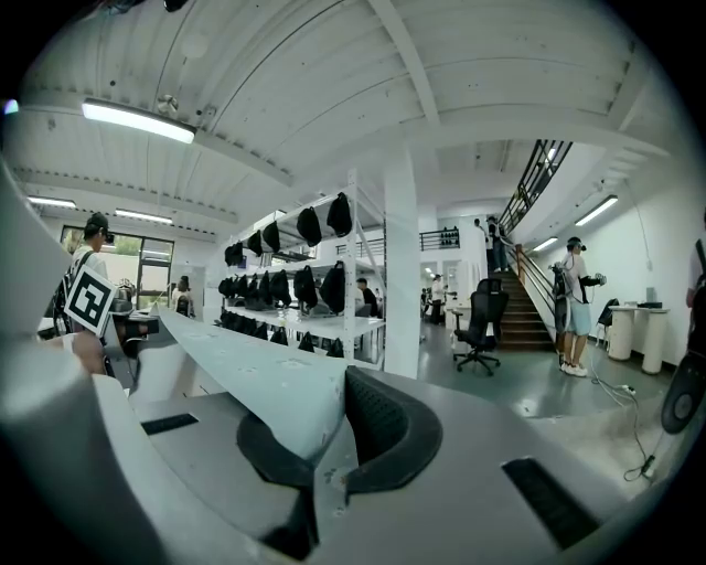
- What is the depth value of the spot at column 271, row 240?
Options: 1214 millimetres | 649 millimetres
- 1214 millimetres
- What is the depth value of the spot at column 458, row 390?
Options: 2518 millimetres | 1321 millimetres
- 1321 millimetres
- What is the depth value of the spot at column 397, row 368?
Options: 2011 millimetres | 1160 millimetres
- 1160 millimetres
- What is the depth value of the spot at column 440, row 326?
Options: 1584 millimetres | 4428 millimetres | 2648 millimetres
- 4428 millimetres
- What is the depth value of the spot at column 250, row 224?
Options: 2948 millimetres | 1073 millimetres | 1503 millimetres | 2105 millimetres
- 2948 millimetres
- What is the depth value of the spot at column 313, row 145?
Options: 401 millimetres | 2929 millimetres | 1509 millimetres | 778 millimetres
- 1509 millimetres
